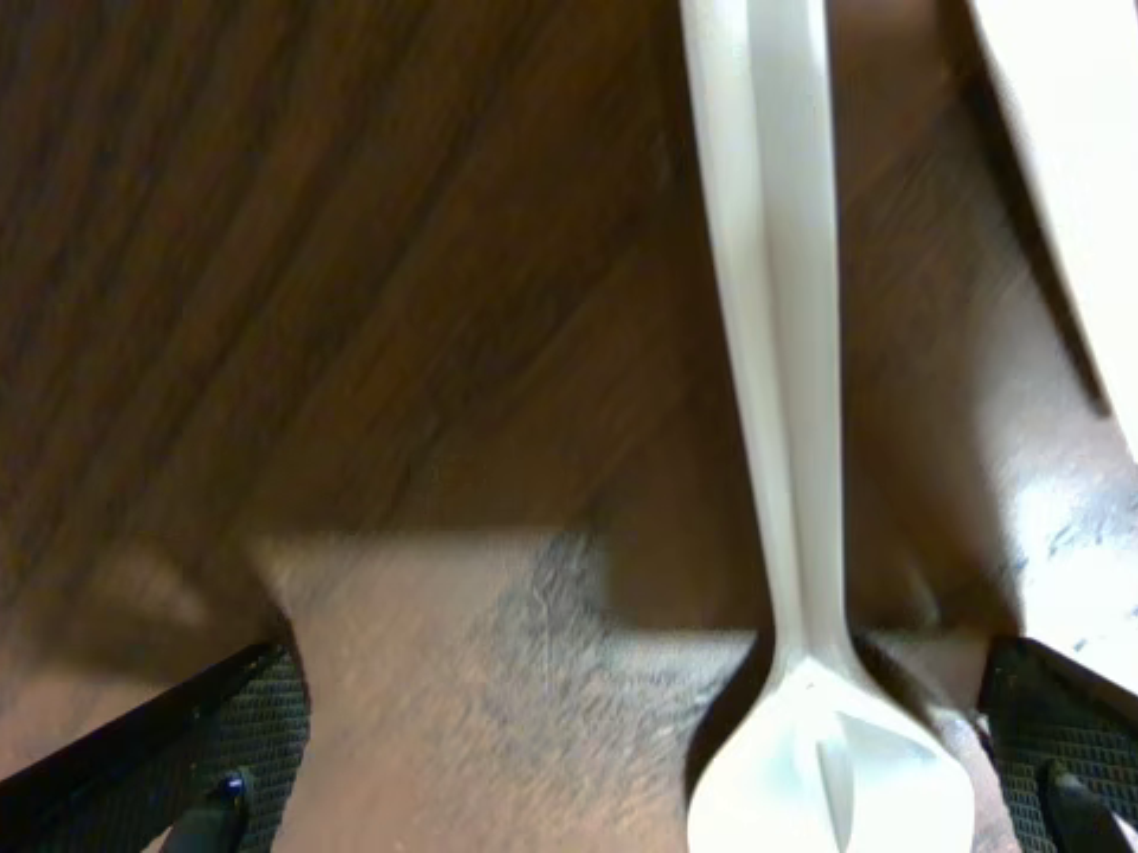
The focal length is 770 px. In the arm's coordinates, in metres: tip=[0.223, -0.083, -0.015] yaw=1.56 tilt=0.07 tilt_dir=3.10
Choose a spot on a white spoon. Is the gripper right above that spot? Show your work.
White spoon: at (830, 778)
Where the gripper would land: (629, 689)
Gap right in the image ≈ 0.026 m
Gap up in the image ≈ -0.011 m
Image right, in the arm's axes = (cos(yaw), sin(yaw)) = (cos(1.56), sin(1.56)) = (0.011, 1.000)
Image up, in the arm's axes = (-sin(yaw), cos(yaw)) = (-1.000, 0.011)
Move = gap right · image right + gap up · image up = 0.026 · (0.011, 1.000) + (-0.011) · (-1.000, 0.011) = (0.011, 0.026) m
Target = tip + move = (0.223, -0.083) + (0.011, 0.026) = (0.234, -0.057) m
Distance to move = √(0.011² + 0.026²) = 0.028 m
Lined up (within 0.02 m)? 0.028 ≥ 0.02, so no
